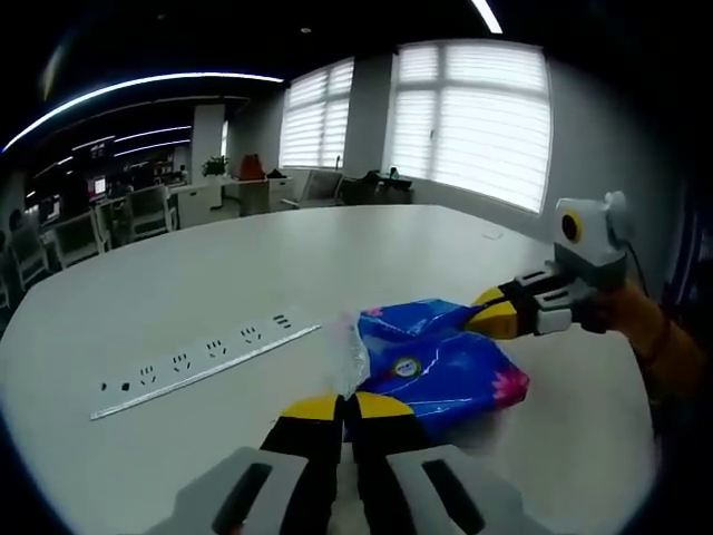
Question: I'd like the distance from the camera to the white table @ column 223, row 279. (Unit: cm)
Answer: About 34 centimetres from the camera.

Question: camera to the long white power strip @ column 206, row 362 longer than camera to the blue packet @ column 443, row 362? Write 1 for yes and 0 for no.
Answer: 1

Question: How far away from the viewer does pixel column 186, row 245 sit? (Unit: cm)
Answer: About 45 centimetres from the camera.

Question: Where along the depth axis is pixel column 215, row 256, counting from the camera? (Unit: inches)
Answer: The depth is 16 inches.

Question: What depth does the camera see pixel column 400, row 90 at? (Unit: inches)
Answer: Approximately 76 inches.

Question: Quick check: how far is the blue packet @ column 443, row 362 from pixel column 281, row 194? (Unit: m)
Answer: Estimated: 3.33 metres.

